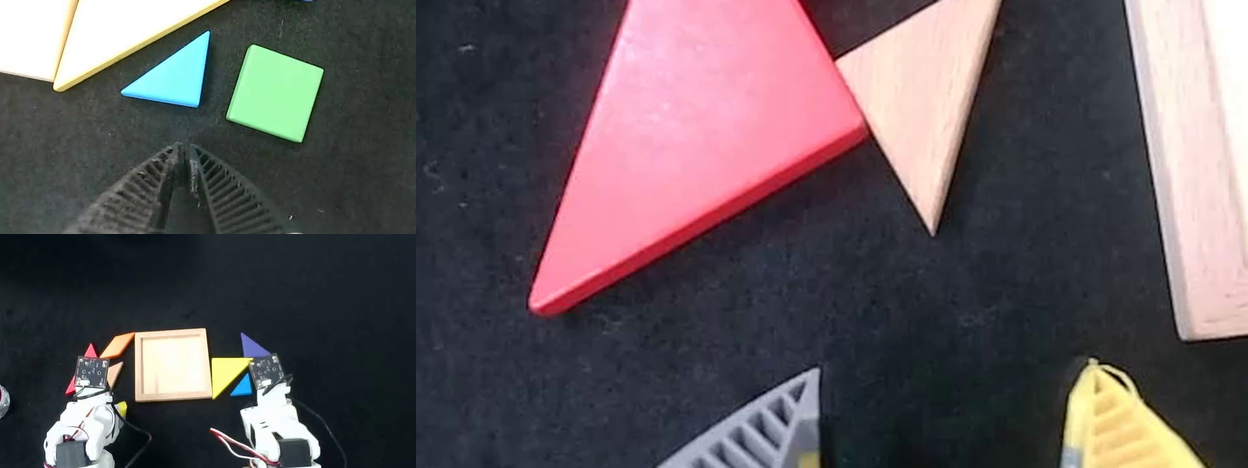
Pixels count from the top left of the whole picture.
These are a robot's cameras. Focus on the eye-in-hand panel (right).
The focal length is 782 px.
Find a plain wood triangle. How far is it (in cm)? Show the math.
Pixel: (928, 76)
Endpoints: (837, 62), (973, 101)
Apparent size = sqrt((973 - 837)**2 + (101 - 62)**2) = 141 px
Physical size ~ 2.5 cm
Distance from the camera = focal length * physical size / apparent size = 782 * 2.5 / 141 = 13.9 cm
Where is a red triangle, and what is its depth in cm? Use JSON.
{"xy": [687, 104], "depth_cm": 13.9}
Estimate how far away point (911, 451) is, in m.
0.134
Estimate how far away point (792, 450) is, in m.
0.105
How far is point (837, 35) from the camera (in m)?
0.143
